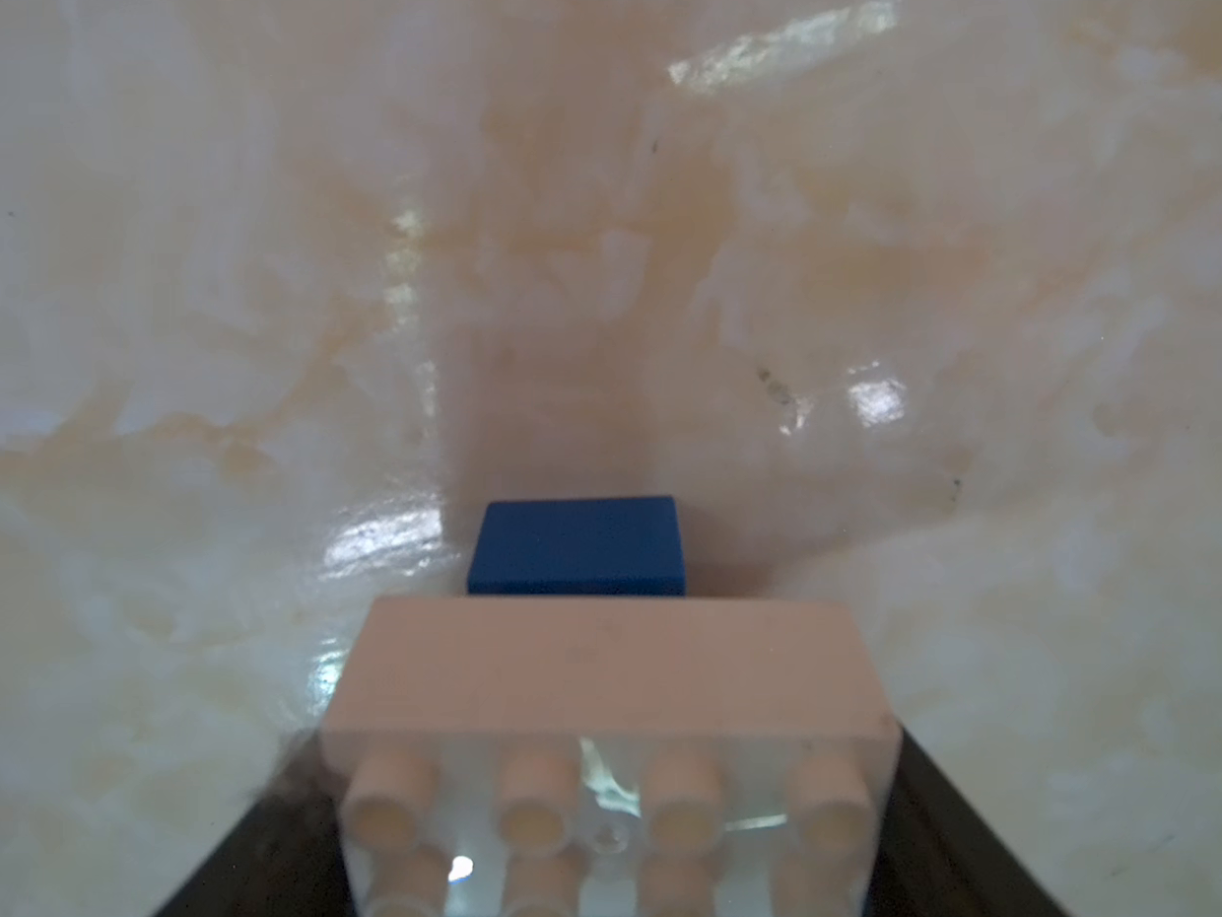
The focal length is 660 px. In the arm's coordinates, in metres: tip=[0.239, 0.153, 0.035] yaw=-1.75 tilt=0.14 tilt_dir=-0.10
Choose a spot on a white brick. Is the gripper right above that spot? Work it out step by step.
White brick: at (614, 721)
Where the gripper would land: (597, 740)
Gap right in the image: about 0.002 m
Gap up in the image: about 0.023 m
Image right, in the arm's axes = (cos(yaw), sin(yaw)) = (cos(-1.75), sin(-1.75)) = (-0.178, -0.984)
Image up, in the arm's axes = (-sin(yaw), cos(yaw)) = (0.984, -0.178)
Move = gap right * image right + gap up * image up = 0.002 * (-0.178, -0.984) + 0.023 * (0.984, -0.178) = (0.022, -0.006) m
Goal = tip + move = (0.239, 0.153) + (0.022, -0.006) = (0.261, 0.147) m
Distance to move = sqrt(0.022^2 + (-0.006)^2) = 0.023 m
Lined up (within 0.02 m)? 0.023 >= 0.02, so no
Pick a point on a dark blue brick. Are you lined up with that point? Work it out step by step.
Dark blue brick: at (577, 546)
Where the gripper would land: (597, 740)
Gap right in the image: about -0.003 m
Gap up in the image: about 0.022 m
Image right, in the arm's axes = (cos(yaw), sin(yaw)) = (cos(-1.75), sin(-1.75)) = (-0.178, -0.984)
Image up, in the arm's axes = (-sin(yaw), cos(yaw)) = (0.984, -0.178)
Move = gap right * image right + gap up * image up = -0.003 * (-0.178, -0.984) + 0.022 * (0.984, -0.178) = (0.022, -0.001) m
Goal = tip + move = (0.239, 0.153) + (0.022, -0.001) = (0.261, 0.152) m
Distance to move = sqrt(0.022^2 + (-0.001)^2) = 0.022 m
Lined up (within 0.02 m)? 0.022 >= 0.02, so no
